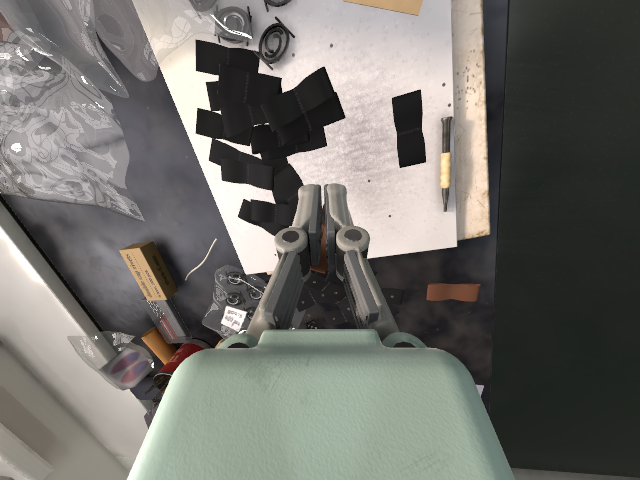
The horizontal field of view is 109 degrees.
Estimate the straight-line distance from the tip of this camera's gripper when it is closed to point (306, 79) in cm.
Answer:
13.9

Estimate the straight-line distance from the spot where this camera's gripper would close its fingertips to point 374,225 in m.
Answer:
0.129

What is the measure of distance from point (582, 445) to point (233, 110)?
2464mm

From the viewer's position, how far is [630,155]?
0.801 meters

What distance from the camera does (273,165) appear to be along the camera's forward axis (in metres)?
0.238

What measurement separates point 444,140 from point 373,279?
17.5 cm

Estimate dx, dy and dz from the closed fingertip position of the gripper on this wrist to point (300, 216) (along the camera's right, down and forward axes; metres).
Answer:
(-0.012, 0.003, -0.020)

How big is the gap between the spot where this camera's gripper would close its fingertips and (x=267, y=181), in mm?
124

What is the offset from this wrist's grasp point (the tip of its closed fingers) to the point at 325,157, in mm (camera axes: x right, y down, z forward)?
(4, -68, 96)

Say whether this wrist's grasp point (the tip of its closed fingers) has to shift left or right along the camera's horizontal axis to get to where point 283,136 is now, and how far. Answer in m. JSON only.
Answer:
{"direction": "left", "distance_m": 0.036}

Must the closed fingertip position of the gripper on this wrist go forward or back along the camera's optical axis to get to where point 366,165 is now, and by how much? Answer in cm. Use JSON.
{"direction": "forward", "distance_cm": 9.2}

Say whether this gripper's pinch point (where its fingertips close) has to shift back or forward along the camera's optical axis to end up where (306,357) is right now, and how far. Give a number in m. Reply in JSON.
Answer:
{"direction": "back", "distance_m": 0.082}

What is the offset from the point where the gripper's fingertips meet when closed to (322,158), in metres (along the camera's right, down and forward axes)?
(0.001, -0.067, 0.097)

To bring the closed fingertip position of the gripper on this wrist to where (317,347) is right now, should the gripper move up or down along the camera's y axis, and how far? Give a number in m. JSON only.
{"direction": "down", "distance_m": 0.042}

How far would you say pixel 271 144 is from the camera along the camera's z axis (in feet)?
0.733

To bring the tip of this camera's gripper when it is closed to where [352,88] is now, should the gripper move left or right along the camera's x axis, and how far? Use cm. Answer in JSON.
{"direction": "right", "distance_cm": 2.7}

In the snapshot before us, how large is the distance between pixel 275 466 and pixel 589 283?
152.9cm

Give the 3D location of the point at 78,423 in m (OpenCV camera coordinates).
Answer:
(-0.628, 0.477, 0.597)

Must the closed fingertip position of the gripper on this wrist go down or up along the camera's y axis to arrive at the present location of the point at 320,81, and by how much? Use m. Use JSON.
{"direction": "up", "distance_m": 0.120}

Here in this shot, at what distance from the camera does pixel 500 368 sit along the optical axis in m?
1.264
